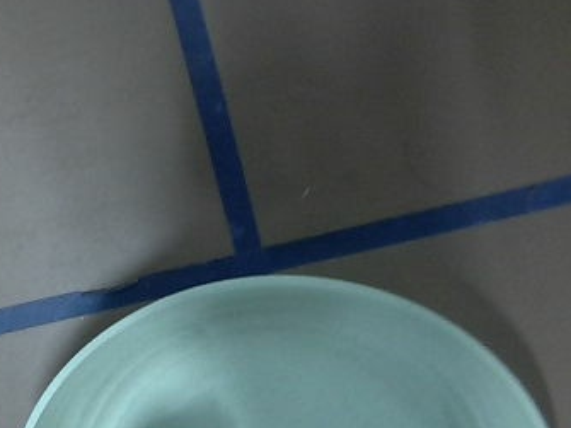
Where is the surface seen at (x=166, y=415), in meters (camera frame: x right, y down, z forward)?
(-0.045, 0.076, 0.293)

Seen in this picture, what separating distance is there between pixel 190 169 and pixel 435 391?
121mm

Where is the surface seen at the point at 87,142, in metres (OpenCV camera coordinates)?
(-0.069, -0.025, 0.269)

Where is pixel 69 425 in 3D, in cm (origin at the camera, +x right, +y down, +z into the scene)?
(-8.0, 7.8, 28.3)

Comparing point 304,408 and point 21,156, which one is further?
point 304,408

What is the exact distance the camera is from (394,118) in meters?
0.27

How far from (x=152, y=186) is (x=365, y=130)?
76 millimetres

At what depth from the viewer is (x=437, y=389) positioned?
294 mm

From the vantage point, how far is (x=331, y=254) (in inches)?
11.21

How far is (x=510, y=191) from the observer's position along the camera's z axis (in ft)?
0.93

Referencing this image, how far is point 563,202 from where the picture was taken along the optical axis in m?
0.28

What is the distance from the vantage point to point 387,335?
286 mm

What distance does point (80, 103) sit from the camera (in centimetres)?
26.6

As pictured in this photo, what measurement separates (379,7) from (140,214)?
10.7cm

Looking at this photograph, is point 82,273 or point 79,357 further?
point 82,273

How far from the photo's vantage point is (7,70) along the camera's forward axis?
26.2 cm

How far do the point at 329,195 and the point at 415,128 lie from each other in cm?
3.6

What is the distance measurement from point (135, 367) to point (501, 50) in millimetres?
168

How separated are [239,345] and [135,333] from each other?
40 millimetres

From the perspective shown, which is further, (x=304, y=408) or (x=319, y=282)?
(x=304, y=408)

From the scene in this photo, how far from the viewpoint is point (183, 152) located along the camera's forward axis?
27.3 cm
